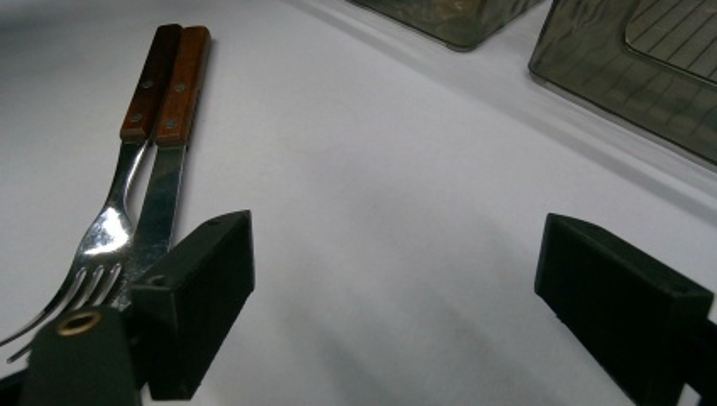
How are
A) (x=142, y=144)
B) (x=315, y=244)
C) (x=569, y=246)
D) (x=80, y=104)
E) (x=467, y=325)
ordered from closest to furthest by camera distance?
(x=569, y=246) < (x=467, y=325) < (x=315, y=244) < (x=142, y=144) < (x=80, y=104)

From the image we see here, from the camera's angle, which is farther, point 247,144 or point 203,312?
point 247,144

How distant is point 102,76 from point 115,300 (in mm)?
155

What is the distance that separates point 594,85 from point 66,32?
12.81 inches

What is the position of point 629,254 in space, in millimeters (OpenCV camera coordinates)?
(53, 10, 72)

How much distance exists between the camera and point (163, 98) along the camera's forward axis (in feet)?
0.622

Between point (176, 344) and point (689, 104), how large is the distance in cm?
19.7

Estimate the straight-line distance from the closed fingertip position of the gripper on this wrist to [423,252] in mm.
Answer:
32

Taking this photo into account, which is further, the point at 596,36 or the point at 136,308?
the point at 596,36

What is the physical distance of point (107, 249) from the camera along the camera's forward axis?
5.62 inches

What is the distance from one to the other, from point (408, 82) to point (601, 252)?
14.7 cm

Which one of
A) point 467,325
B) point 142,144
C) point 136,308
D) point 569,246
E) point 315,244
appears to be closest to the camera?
point 136,308

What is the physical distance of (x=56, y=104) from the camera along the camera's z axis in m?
0.203

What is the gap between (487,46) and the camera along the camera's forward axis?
0.214 m

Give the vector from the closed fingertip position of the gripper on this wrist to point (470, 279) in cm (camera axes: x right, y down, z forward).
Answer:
(3.1, 2.1, 1.8)

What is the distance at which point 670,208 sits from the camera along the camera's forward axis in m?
0.143

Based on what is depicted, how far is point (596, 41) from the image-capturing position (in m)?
0.160

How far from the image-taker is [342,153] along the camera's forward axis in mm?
169

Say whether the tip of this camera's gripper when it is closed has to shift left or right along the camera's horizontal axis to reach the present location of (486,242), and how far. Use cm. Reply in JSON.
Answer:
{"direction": "right", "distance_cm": 4.0}

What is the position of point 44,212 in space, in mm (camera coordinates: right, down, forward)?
(-135, 4, 157)

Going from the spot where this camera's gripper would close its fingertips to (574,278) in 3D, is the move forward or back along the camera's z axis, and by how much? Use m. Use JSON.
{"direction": "back", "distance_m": 0.031}

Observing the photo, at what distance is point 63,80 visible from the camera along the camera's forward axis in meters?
0.216

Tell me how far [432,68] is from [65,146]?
0.636 feet

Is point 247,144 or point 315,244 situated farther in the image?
point 247,144

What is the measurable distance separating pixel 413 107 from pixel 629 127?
101mm

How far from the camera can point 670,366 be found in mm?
62

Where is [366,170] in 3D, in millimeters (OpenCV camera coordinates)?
(3, -15, 163)
